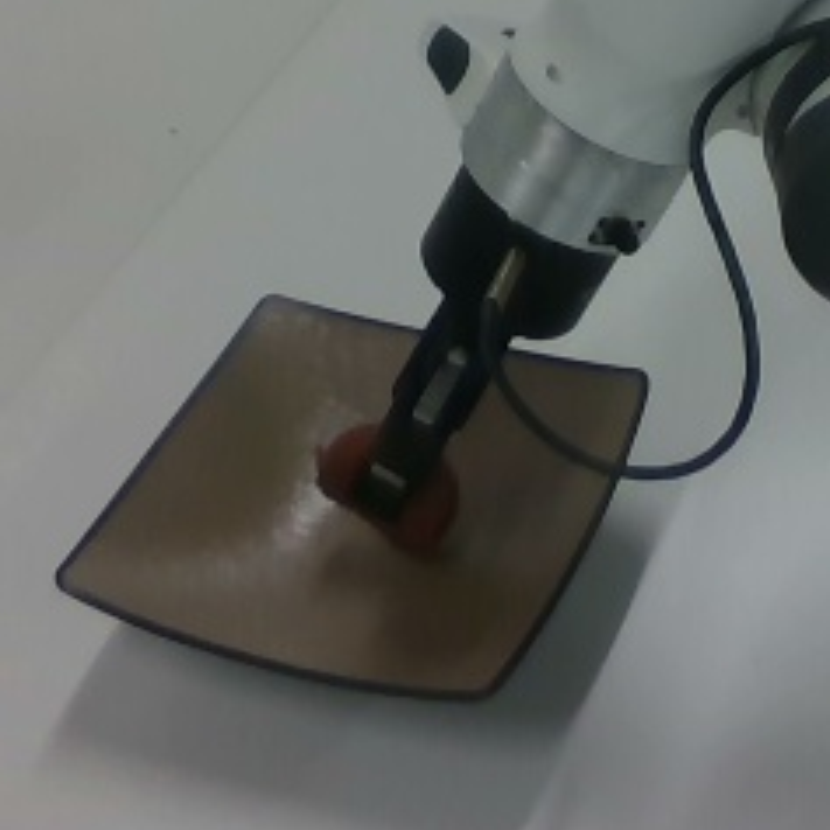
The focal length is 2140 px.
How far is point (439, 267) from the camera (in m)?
0.86
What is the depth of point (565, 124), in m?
0.80
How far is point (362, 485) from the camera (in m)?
0.92
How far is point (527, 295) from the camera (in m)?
0.84
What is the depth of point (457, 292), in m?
0.85
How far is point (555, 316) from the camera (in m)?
0.86
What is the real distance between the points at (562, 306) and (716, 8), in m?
0.15
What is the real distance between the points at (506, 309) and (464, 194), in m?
0.05
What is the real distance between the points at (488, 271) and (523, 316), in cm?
2.5
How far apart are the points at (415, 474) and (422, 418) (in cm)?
4.1
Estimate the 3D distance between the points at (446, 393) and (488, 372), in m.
0.03
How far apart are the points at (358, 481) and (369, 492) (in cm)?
1.0
